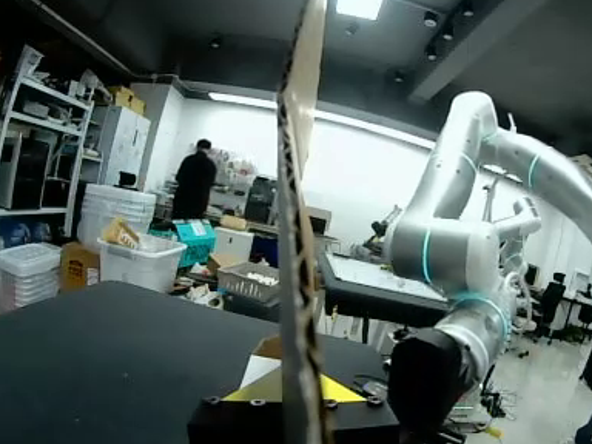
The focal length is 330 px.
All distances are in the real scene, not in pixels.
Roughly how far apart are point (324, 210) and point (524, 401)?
12.393 ft

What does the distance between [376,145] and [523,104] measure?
2469 mm

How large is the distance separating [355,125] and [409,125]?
928mm

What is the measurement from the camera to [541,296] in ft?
14.452

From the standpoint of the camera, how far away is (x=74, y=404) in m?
0.257

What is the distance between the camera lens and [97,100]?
3.386 metres

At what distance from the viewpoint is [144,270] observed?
3.852ft

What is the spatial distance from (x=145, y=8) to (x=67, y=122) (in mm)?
1920

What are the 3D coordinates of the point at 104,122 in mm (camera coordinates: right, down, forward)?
(-2404, -1311, 3472)

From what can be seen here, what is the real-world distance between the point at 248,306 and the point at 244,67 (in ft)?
14.221

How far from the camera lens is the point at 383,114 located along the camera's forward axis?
14.843 feet

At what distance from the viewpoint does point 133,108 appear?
13.029 feet

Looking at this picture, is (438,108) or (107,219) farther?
(438,108)

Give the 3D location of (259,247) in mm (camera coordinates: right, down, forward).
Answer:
(-482, 335, 4309)

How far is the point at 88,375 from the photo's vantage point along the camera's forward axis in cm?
32.1

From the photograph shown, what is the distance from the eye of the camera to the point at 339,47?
3.926m

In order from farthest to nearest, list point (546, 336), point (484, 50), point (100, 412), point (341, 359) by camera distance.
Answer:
point (546, 336), point (484, 50), point (341, 359), point (100, 412)

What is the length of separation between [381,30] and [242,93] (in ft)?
7.777

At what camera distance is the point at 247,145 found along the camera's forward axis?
5.103 metres

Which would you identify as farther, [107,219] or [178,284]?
[107,219]

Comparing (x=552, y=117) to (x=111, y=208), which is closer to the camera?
(x=111, y=208)

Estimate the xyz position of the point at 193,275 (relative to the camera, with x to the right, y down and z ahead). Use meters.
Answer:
(-0.520, 0.263, 1.576)

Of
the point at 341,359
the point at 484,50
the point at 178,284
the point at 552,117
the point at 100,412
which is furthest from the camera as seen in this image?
the point at 552,117
